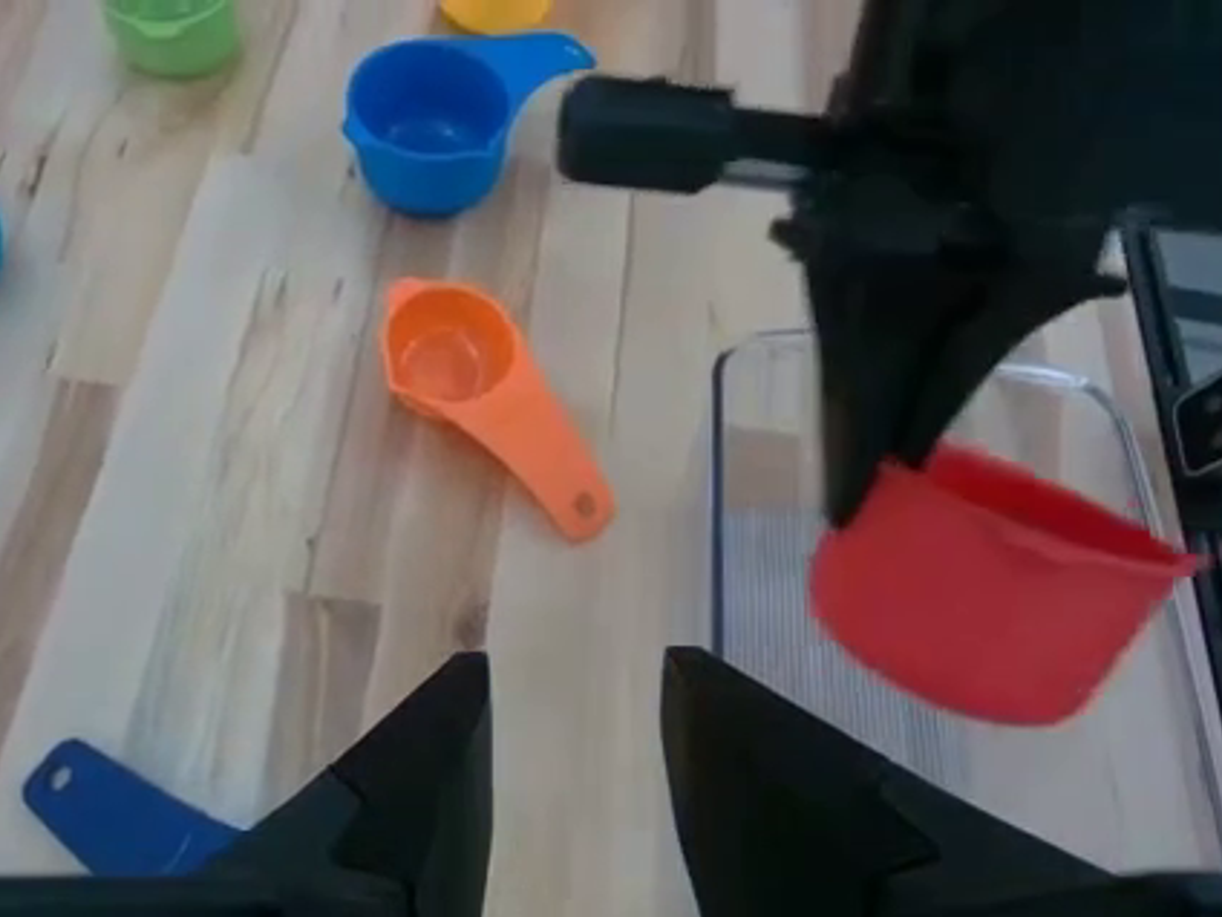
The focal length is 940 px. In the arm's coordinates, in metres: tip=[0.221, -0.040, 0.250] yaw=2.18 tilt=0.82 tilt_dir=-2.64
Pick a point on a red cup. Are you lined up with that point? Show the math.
Red cup: at (989, 589)
Going straight down, the gripper lands at: (440, 898)
Offset right in the image ≈ 0.117 m
Offset up in the image ≈ 0.052 m
Image right, in the arm's axes = (cos(yaw), sin(yaw)) = (cos(2.18), sin(2.18)) = (-0.572, 0.820)
Image up, in the arm's axes = (-sin(yaw), cos(yaw)) = (-0.820, -0.572)
Move = offset right * image right + offset up * image up = 0.117 * (-0.572, 0.820) + 0.052 * (-0.820, -0.572) = (-0.110, 0.066) m
Goal = tip + move = (0.221, -0.040) + (-0.110, 0.066) = (0.111, 0.026) m
Distance to move = sqrt((-0.110)^2 + 0.066^2) = 0.128 m
Lined up (within 0.02 m)? 0.128 >= 0.02, so no
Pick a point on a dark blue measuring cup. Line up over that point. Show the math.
Dark blue measuring cup: at (439, 87)
Going straight down, the gripper lands at: (440, 898)
Offset right in the image ≈ -0.010 m
Offset up in the image ≈ 0.382 m
Image right, in the arm's axes = (cos(yaw), sin(yaw)) = (cos(2.18), sin(2.18)) = (-0.572, 0.820)
Image up, in the arm's axes = (-sin(yaw), cos(yaw)) = (-0.820, -0.572)
Move = offset right * image right + offset up * image up = -0.010 * (-0.572, 0.820) + 0.382 * (-0.820, -0.572) = (-0.308, -0.227) m
Goal = tip + move = (0.221, -0.040) + (-0.308, -0.227) = (-0.087, -0.267) m
Distance to move = sqrt((-0.308)^2 + (-0.227)^2) = 0.383 m
Lined up already (within 0.02 m)? 0.383 >= 0.02, so no
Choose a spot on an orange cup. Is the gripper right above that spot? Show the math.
Orange cup: at (465, 379)
Going straight down, the gripper lands at: (440, 898)
Offset right in the image ≈ 0.006 m
Offset up in the image ≈ 0.217 m
Image right, in the arm's axes = (cos(yaw), sin(yaw)) = (cos(2.18), sin(2.18)) = (-0.572, 0.820)
Image up, in the arm's axes = (-sin(yaw), cos(yaw)) = (-0.820, -0.572)
Move = offset right * image right + offset up * image up = 0.006 * (-0.572, 0.820) + 0.217 * (-0.820, -0.572) = (-0.181, -0.119) m
Goal = tip + move = (0.221, -0.040) + (-0.181, -0.119) = (0.040, -0.159) m
Distance to move = sqrt((-0.181)^2 + (-0.119)^2) = 0.217 m
Lined up (within 0.02 m)? 0.217 >= 0.02, so no
